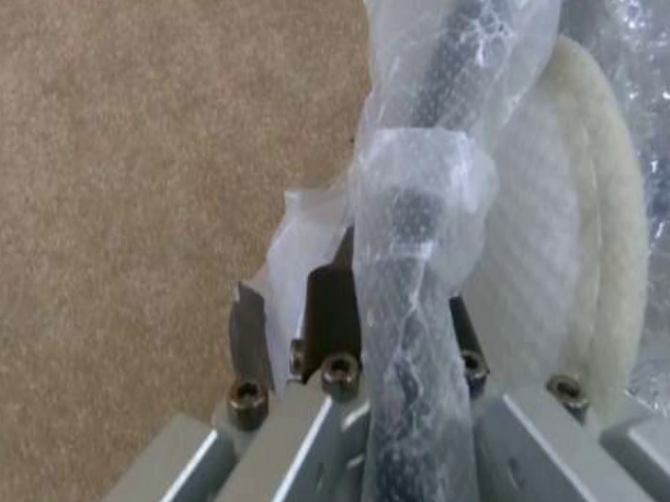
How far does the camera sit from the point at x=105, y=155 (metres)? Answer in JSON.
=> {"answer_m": 0.441}
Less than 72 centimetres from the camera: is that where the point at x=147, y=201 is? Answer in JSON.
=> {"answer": true}
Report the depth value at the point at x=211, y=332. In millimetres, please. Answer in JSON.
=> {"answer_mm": 395}
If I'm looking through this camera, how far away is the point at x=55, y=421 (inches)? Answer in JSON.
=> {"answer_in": 14.0}
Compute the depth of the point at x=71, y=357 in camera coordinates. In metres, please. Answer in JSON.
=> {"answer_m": 0.374}
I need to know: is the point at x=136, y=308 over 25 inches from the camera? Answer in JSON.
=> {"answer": false}
